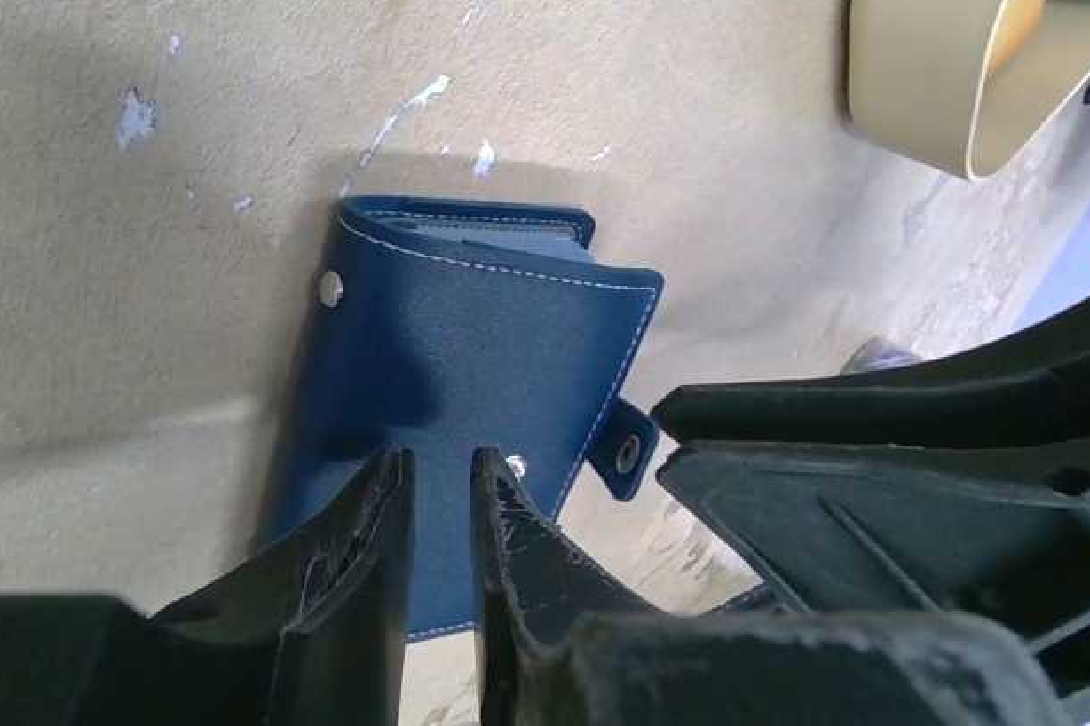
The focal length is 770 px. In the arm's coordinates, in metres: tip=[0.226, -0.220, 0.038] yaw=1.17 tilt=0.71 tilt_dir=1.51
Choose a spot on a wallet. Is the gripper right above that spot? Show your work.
Wallet: at (473, 336)
Spot straight below the gripper: (407, 432)
Error right in the image ≈ 0.015 m
Error up in the image ≈ 0.018 m
Image right, in the arm's axes = (cos(yaw), sin(yaw)) = (cos(1.17), sin(1.17)) = (0.390, 0.921)
Image up, in the arm's axes = (-sin(yaw), cos(yaw)) = (-0.921, 0.390)
Move = error right * image right + error up * image up = 0.015 * (0.390, 0.921) + 0.018 * (-0.921, 0.390) = (-0.011, 0.021) m
Goal = tip + move = (0.226, -0.220) + (-0.011, 0.021) = (0.215, -0.199) m
Distance to move = sqrt((-0.011)^2 + 0.021^2) = 0.024 m
Lined up (within 0.02 m)? 0.024 >= 0.02, so no
